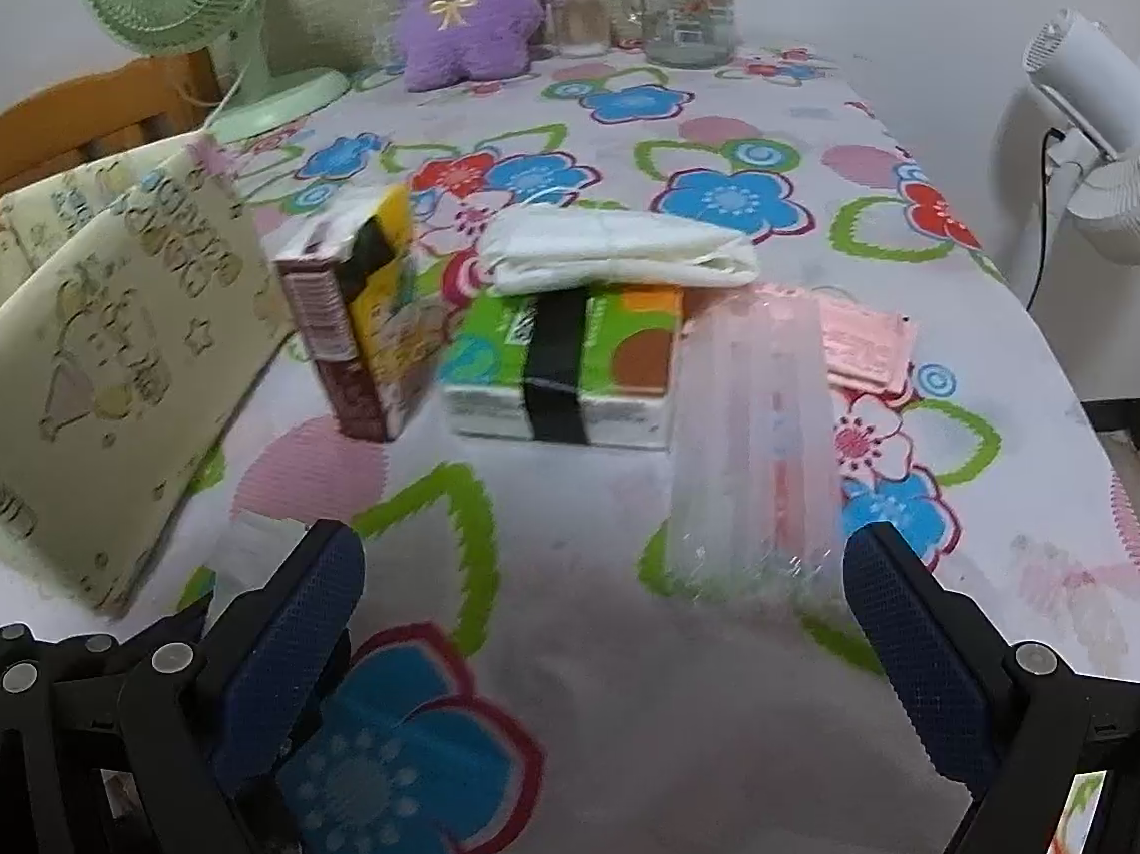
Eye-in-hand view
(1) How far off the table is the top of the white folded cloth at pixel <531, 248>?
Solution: 4.9 cm.
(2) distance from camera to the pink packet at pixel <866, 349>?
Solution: 19.9 cm.
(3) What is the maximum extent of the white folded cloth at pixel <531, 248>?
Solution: 8.8 cm.
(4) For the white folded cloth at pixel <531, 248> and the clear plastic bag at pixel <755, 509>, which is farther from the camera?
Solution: The white folded cloth.
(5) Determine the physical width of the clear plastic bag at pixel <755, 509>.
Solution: 4.6 cm.
